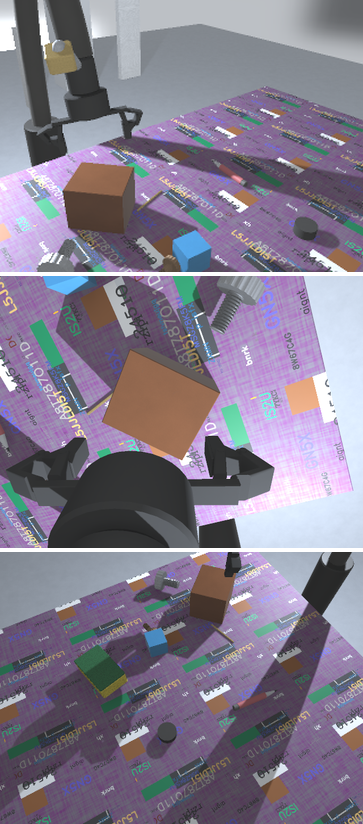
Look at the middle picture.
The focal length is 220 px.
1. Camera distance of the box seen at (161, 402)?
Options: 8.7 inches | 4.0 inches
8.7 inches
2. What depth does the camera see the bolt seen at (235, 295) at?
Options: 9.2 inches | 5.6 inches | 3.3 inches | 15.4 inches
9.2 inches
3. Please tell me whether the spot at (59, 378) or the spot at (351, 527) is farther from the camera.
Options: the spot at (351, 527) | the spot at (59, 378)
the spot at (351, 527)
